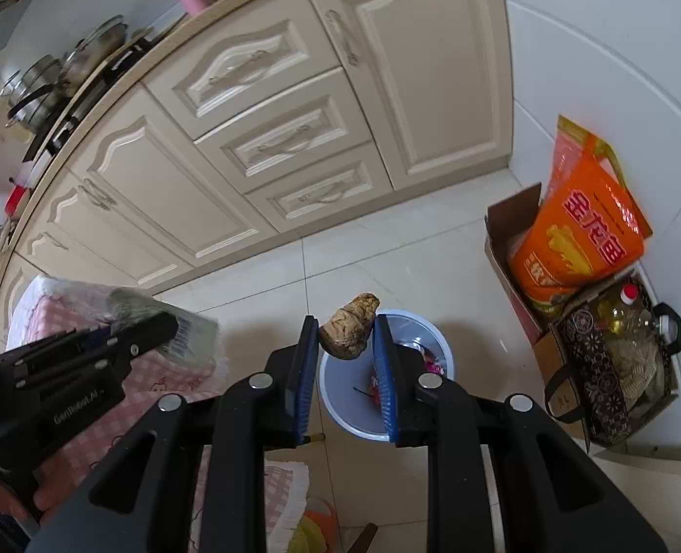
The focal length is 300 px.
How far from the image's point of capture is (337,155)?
75.7 cm

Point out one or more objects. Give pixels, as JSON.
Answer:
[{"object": "bin", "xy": [434, 344]}, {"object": "wrapper", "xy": [192, 339]}]

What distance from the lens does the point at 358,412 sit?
595mm

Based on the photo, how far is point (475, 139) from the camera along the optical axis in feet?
2.45

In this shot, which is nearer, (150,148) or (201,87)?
(201,87)

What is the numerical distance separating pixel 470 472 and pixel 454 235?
89.2cm

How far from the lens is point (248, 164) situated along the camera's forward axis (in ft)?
2.40

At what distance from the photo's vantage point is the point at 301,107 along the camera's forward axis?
0.61m

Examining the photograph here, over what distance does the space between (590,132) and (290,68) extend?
0.61 m

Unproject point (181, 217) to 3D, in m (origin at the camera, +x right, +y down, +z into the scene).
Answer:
(-0.516, -0.180, 0.867)

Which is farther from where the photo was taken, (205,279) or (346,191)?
(205,279)

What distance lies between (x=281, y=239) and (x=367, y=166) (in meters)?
0.42

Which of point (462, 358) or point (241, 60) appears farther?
point (462, 358)

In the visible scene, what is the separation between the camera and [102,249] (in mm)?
918

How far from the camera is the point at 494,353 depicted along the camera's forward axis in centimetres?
68.6

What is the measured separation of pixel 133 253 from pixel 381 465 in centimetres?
112.2

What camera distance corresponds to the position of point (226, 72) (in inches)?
19.66

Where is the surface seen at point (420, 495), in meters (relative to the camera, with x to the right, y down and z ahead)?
(0.196, 0.562, 0.596)
